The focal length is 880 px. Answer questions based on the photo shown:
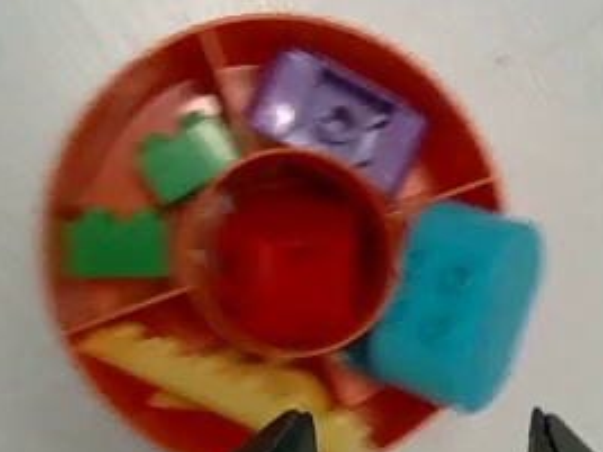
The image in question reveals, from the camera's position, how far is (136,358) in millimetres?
288

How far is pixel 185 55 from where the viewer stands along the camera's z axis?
0.297m

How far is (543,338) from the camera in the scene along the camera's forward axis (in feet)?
1.290

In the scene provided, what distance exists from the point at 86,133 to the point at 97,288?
52 mm

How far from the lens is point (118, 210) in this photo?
0.325 metres

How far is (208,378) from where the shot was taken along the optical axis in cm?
28.2

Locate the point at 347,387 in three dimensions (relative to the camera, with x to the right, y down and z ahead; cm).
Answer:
(1.5, 5.1, 27.8)

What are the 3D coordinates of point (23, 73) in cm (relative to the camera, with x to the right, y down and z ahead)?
(-10.5, -5.8, 37.5)

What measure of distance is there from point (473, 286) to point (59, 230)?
0.439ft

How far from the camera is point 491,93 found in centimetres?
39.2

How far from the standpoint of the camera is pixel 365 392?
28.2 cm

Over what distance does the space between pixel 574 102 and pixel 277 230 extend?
0.185 meters

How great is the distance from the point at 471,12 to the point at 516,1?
0.022 metres

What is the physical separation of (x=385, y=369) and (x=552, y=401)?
0.503 feet

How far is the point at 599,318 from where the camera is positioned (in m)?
0.396

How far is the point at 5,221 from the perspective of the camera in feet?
1.228

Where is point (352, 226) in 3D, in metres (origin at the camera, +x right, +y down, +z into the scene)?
(0.017, 0.000, 0.286)

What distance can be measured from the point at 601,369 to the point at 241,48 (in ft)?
0.732
